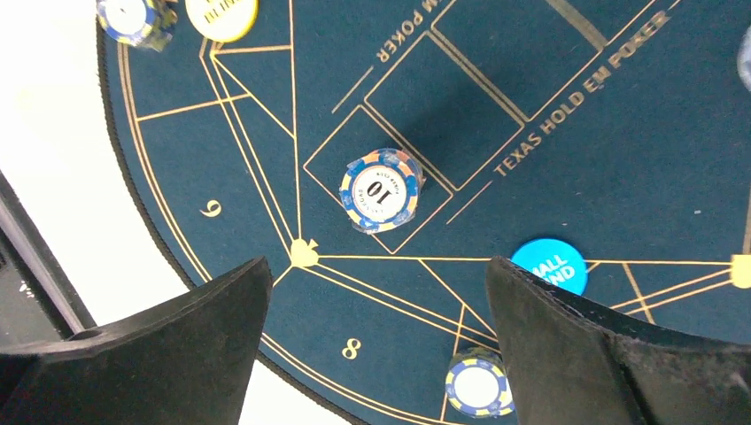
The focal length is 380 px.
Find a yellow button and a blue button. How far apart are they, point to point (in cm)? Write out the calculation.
Yellow button: pixel (222, 18), depth ≈ 26.1 cm
Blue button: pixel (545, 257), depth ≈ 25.1 cm
Difference across the image ≈ 27.1 cm
Depth difference = 26.1 - 25.1 = 1.0 cm
Straight-line distance = √(difference across the image² + depth difference²) = √(27.1² + 1.0²) = 27.1 cm
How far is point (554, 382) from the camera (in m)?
0.09
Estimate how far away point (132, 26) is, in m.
0.25
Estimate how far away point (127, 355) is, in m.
0.07
